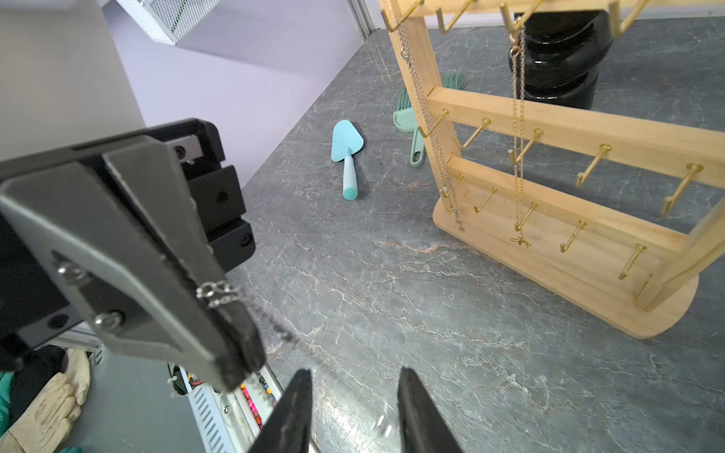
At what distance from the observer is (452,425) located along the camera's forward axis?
11.48 inches

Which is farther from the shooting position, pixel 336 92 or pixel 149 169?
pixel 336 92

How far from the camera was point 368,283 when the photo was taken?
41.0 centimetres

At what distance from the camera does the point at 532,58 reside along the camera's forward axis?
35.2 cm

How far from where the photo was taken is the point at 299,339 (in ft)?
1.35

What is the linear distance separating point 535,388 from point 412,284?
0.16 meters

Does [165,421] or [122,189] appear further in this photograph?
[165,421]

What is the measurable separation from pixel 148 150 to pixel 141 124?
3.9cm

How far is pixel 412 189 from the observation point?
1.499 feet

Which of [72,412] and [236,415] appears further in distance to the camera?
[72,412]

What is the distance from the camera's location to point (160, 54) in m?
0.53

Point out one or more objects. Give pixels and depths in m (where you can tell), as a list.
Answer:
- stand (579, 286): 0.295 m
- necklace (218, 293)
- table (427, 330): 0.346 m

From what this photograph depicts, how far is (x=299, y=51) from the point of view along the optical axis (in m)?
0.71

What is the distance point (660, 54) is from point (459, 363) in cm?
46.1

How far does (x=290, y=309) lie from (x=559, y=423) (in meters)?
0.35

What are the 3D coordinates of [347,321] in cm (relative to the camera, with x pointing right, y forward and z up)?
(-2.2, 39.5, -12.4)

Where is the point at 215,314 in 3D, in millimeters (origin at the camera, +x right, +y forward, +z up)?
(-37, 69, -21)

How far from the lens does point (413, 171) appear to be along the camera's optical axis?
47.5cm
